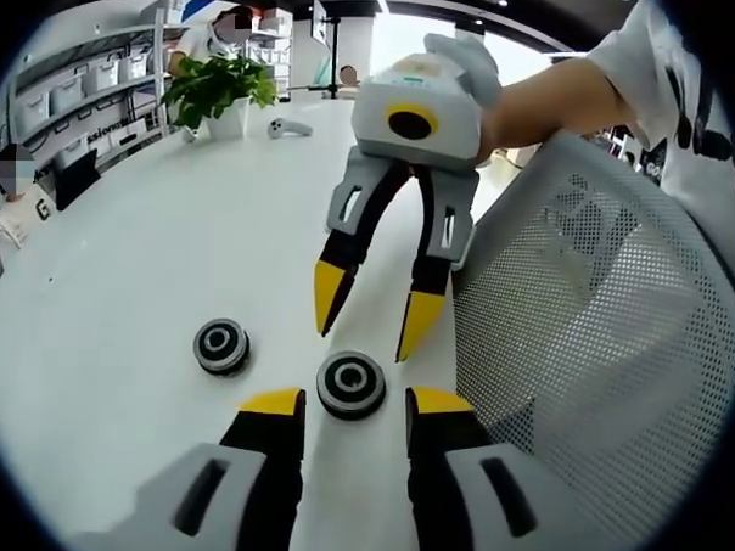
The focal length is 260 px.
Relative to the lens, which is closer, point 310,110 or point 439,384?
point 439,384

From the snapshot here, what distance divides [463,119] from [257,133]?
2.551 ft

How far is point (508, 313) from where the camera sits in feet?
0.632

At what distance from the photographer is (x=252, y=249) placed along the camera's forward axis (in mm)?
255

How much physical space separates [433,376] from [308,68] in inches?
210.26

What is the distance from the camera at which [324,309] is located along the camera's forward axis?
16.5 centimetres

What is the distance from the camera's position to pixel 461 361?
0.637 feet

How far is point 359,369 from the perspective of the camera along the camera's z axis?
0.152 m

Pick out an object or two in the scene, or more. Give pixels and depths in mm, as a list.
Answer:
- wheel [351, 382]: 148 mm

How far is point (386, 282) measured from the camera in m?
0.239

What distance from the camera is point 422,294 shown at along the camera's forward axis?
150 mm

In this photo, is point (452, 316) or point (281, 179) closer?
point (452, 316)

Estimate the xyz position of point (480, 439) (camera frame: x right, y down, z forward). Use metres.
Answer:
(0.037, 0.054, 0.066)

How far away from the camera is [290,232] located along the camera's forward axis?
28.3cm

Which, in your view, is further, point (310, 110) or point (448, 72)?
point (310, 110)

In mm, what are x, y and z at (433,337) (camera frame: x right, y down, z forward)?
(53, 50, 199)

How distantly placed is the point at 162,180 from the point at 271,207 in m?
0.352

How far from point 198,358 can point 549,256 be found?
27.9 cm
